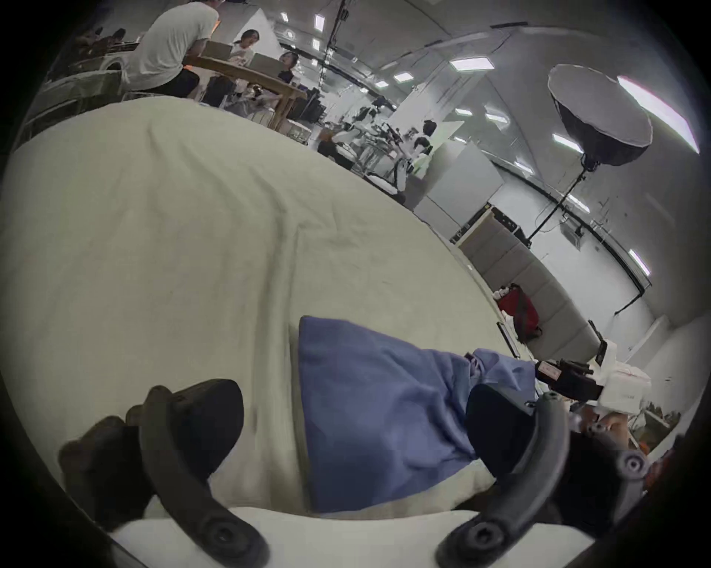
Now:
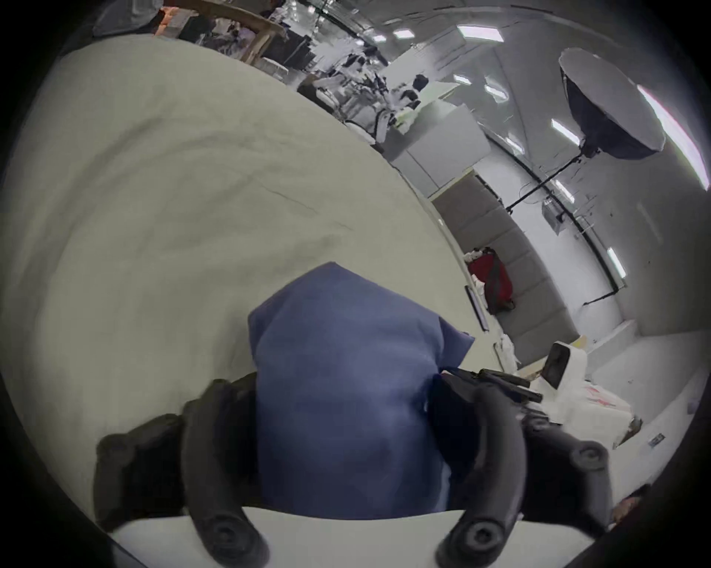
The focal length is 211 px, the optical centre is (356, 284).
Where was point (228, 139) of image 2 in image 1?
[341, 242]
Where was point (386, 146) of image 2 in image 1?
[407, 193]
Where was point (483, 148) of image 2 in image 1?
[496, 181]
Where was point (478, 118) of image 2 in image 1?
[484, 147]
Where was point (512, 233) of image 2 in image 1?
[532, 266]
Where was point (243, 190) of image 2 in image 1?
[371, 285]
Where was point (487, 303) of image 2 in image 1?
[517, 334]
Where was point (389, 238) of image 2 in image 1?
[442, 298]
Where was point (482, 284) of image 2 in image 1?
[511, 318]
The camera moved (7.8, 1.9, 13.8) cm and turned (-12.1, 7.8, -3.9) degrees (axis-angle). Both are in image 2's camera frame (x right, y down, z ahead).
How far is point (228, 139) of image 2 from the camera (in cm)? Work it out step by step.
Same point in image 1: (341, 242)
Lens distortion: too large to triangulate
Depth by eye ≈ 16.5 cm
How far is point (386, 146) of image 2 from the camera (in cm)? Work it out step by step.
Same point in image 1: (407, 193)
Lens distortion: too large to triangulate
Depth by eye ≈ 306.0 cm
